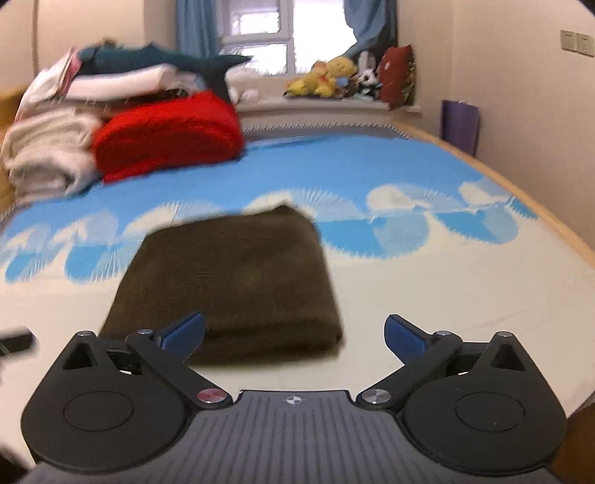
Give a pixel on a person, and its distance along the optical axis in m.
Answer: Not found
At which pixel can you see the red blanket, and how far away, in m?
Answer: 167,130, 0.834 m
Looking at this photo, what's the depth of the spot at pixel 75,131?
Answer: ~0.792 m
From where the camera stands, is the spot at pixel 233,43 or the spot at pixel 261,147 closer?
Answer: The spot at pixel 261,147
